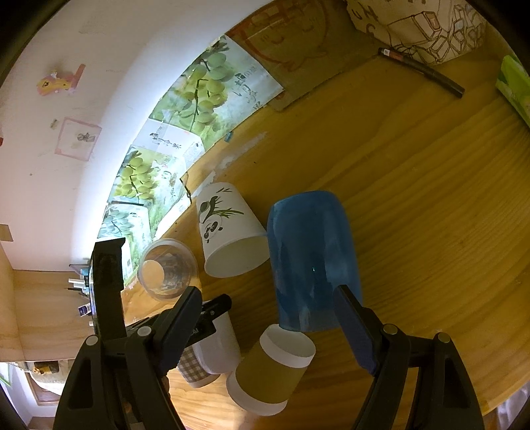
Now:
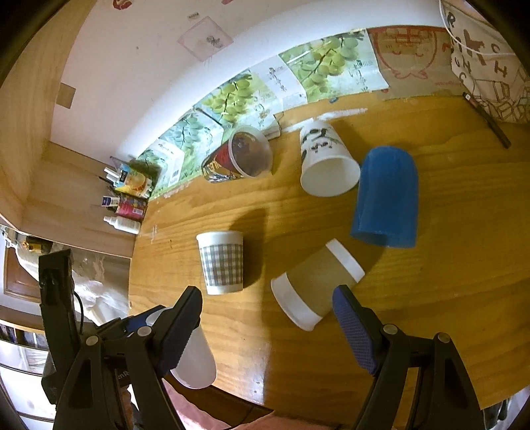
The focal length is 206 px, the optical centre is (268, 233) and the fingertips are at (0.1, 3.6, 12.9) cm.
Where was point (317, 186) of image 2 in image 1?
[228, 270]
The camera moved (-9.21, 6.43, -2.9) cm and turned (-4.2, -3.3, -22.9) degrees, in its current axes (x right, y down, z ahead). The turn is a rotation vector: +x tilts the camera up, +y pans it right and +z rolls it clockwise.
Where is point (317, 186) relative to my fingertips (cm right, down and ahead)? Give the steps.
Same point in image 1: (228, 270)
Lens distortion: small
With the camera's turn undone = (228, 270) rotated by (4.2, 3.3, 22.9) degrees = (232, 239)
Disparity in x = 232 - 317 = -85 px
Pixels from centre = 232 - 268 = -36 px
Depth = (focal length × move right - pixels from centre × move ahead) / disparity = (206 × (-9.21) - (-36) × (-2.9)) / (-85) = (-1897.26 - 104.4) / (-85) = -2001.66 / (-85) = 23.5 cm
Right of the camera ≈ 5.9 cm
Down from the camera ≈ -5.6 cm
From the fingertips = (right, down, depth) - fingertips = (5.9, -5.6, 23.5) - (0.1, 3.6, 12.9) = (5.8, -9.2, 10.6) cm
Between the fingers? no
